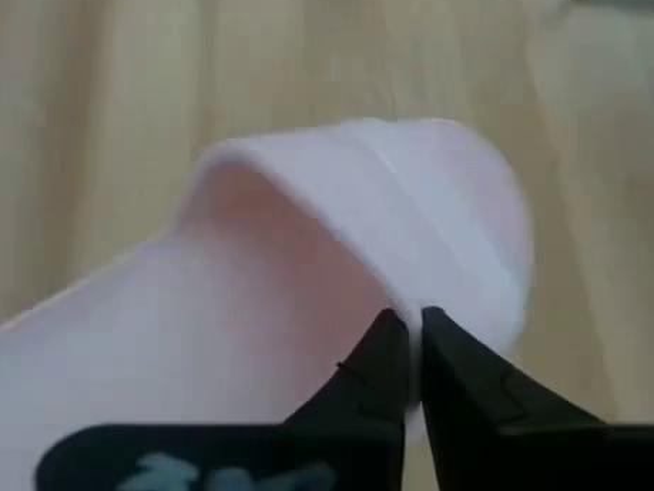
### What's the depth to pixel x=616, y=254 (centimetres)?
26.3 centimetres.

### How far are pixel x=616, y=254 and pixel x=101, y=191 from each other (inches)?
11.1 inches.

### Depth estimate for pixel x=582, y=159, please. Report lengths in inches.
11.2 inches.

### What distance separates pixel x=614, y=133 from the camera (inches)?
11.8 inches.

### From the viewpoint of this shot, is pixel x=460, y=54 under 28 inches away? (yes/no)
Yes.

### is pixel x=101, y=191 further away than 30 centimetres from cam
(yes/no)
No.

